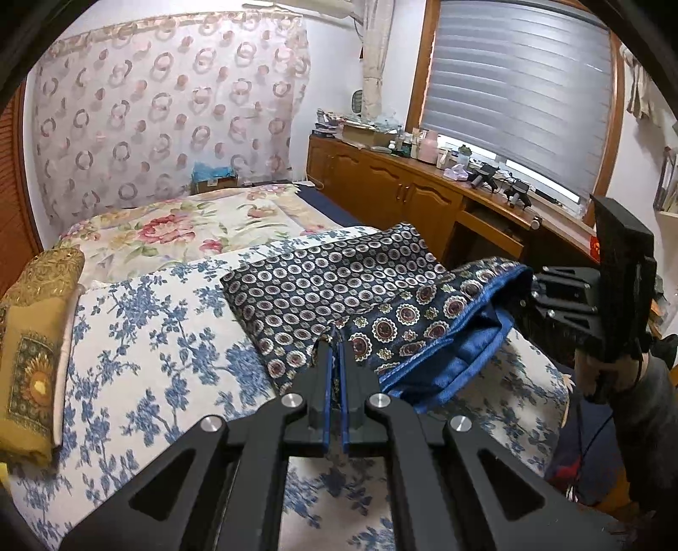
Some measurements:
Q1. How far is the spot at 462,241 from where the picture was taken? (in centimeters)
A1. About 140.7 cm

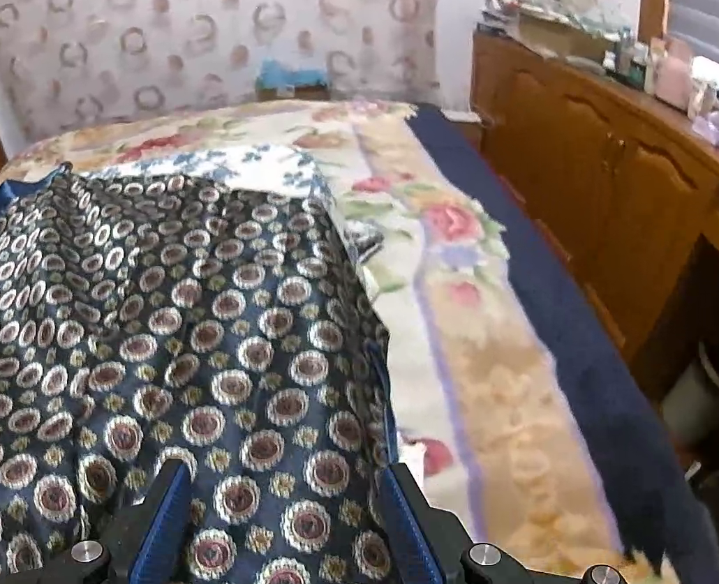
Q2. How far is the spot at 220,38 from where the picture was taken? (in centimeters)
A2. About 167.5 cm

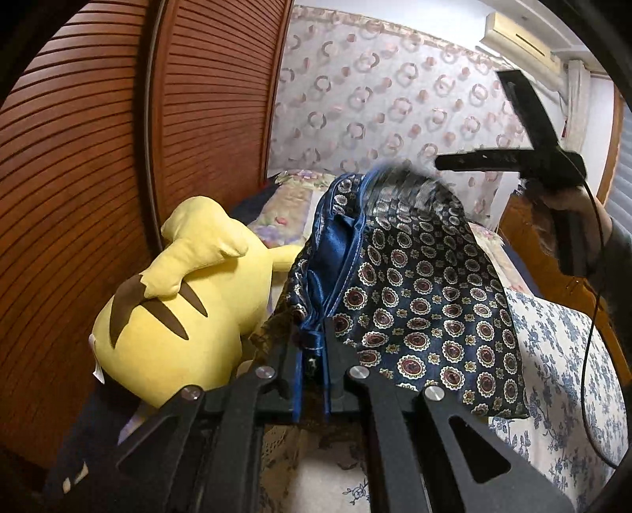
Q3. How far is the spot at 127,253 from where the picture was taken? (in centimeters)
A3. About 42.4 cm

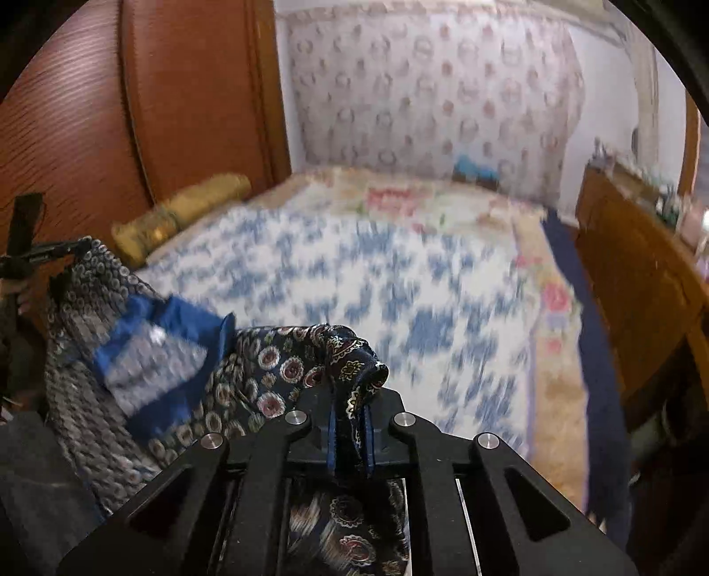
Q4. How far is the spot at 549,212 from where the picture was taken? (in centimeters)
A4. About 108.9 cm

